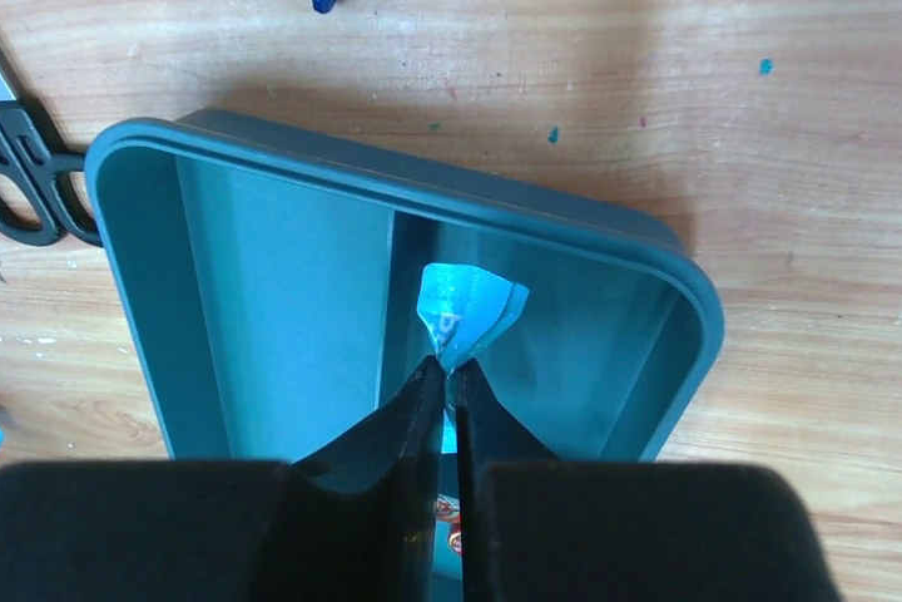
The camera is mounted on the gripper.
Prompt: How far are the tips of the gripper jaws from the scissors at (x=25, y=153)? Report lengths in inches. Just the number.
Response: 5.6

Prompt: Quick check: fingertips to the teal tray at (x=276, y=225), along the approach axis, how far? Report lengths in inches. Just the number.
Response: 1.5

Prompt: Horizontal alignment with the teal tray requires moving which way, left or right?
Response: left

